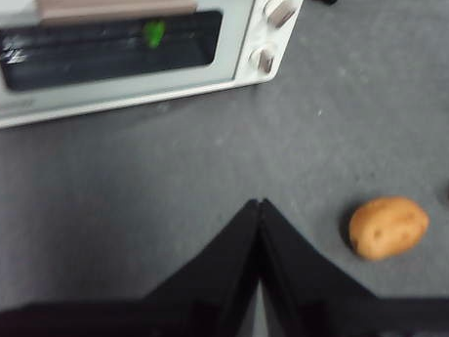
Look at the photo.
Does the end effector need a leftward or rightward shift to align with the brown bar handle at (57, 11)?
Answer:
Confirmed: left.
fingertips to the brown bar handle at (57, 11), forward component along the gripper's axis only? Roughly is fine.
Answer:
Close to 27 centimetres.
